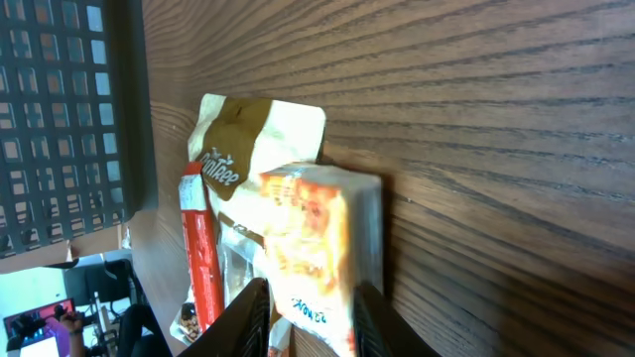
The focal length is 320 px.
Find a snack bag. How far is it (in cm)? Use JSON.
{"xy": [322, 207], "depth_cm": 11.6}
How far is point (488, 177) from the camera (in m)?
0.100
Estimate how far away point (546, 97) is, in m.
0.085
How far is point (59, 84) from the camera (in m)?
0.350
